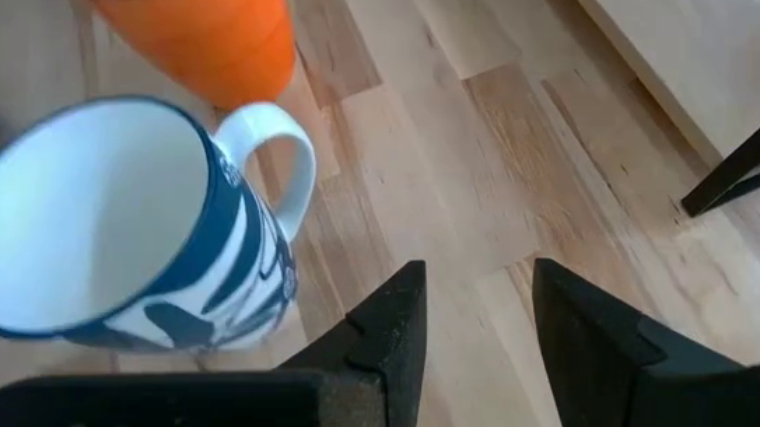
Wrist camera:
1. Starting at the patterned mug at 139,256 in the picture, which direction, right or left, leads horizontally to the handle?
right
2. Counting everything to the gripper's right as seen by the camera, is the orange mug at 191,2 one of the things counted?
no
3. If the arms must not cross, with one working from the image's left and the other from its right, which object goes to the right arm, the patterned mug at 139,256 or the handle?
the handle
